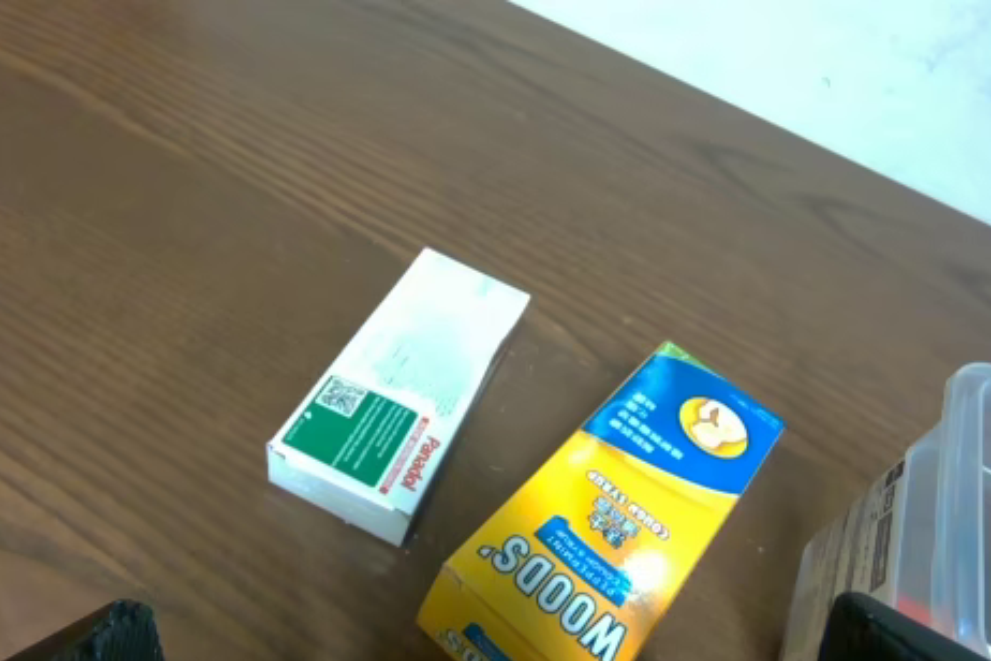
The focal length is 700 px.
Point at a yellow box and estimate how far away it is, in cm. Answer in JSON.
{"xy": [558, 586], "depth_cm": 19.8}
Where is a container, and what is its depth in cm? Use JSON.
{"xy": [957, 548], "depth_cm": 16.8}
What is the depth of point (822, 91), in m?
0.512
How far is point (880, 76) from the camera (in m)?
0.492
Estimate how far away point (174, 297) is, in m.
0.281
